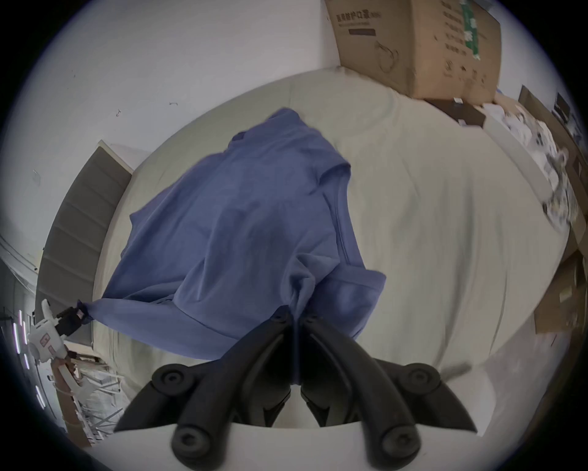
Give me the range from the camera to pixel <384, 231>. 7.8 in.
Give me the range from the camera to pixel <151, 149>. 31.2 in.
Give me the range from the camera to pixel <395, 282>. 6.7 in.
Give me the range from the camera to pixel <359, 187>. 9.3 in.
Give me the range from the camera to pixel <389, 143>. 10.3 in.
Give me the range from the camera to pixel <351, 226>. 8.2 in.
